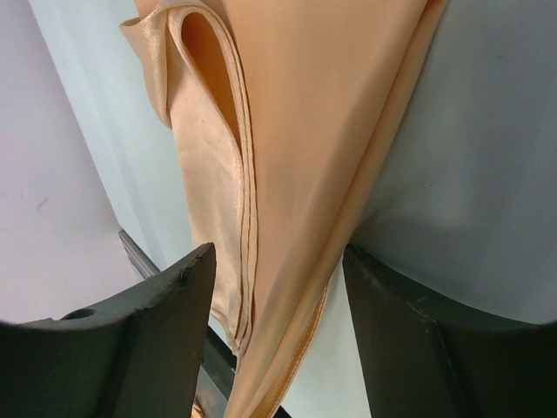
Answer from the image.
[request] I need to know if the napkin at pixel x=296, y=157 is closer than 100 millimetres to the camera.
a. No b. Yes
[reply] a
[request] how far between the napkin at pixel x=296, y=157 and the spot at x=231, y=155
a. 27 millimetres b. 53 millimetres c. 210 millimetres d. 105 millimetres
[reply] b
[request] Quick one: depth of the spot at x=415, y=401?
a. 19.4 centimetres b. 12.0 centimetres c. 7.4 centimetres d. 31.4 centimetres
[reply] c
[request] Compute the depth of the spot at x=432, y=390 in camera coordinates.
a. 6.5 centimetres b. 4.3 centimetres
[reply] a
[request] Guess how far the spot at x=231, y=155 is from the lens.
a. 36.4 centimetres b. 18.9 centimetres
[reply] b
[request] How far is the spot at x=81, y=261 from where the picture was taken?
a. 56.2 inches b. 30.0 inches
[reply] b
